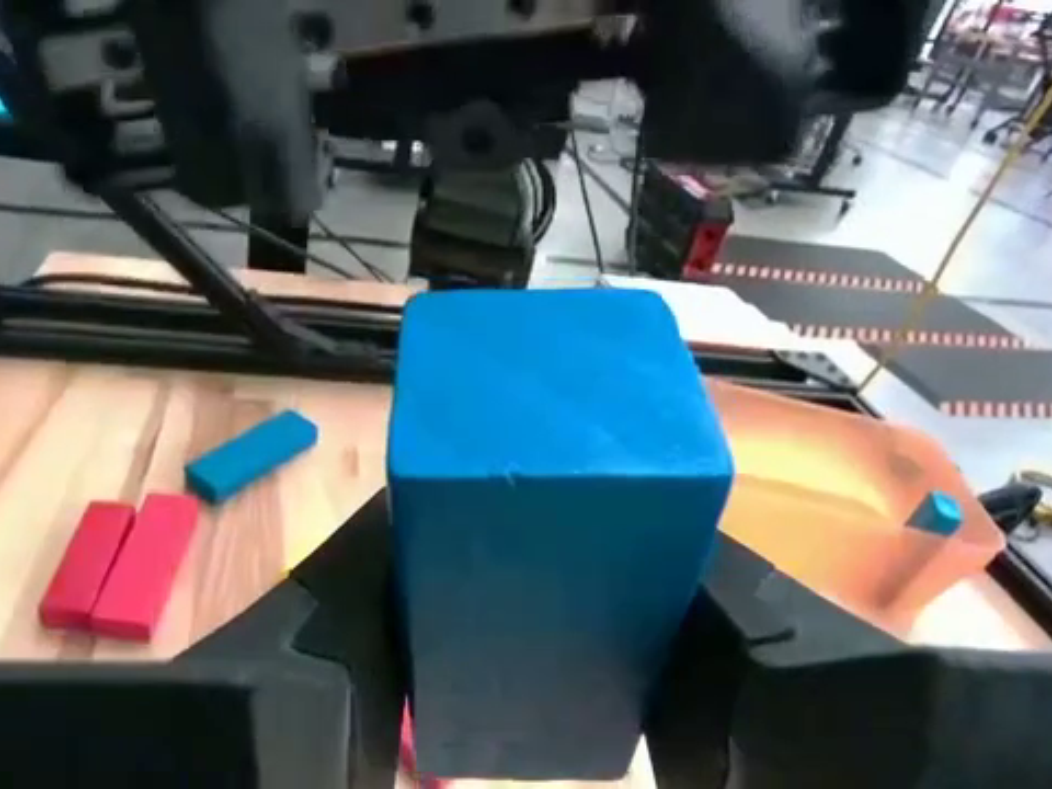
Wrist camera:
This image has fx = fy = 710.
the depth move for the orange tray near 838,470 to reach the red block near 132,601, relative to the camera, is closer
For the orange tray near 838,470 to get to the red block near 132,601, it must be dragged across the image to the left.
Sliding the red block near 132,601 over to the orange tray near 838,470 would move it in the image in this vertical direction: up.
